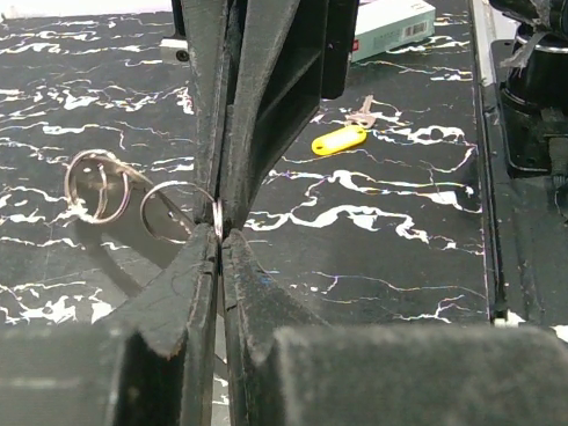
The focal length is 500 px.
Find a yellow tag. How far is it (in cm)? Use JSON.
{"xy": [347, 137], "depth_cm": 43.5}
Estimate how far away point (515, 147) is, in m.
0.384
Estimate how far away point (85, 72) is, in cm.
62.9
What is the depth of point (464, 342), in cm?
3.3
